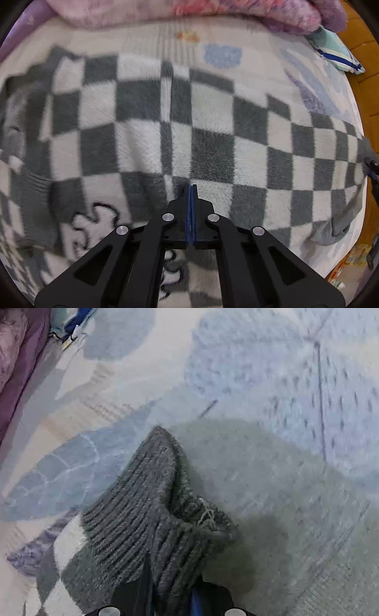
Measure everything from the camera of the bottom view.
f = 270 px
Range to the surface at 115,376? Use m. 0.262m
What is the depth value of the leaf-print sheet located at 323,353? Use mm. 180mm
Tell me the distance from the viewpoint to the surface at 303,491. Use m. 0.152m
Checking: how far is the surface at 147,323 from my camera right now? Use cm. 27.6cm
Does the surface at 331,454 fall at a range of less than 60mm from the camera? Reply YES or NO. NO
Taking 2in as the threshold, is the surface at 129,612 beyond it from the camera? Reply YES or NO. YES
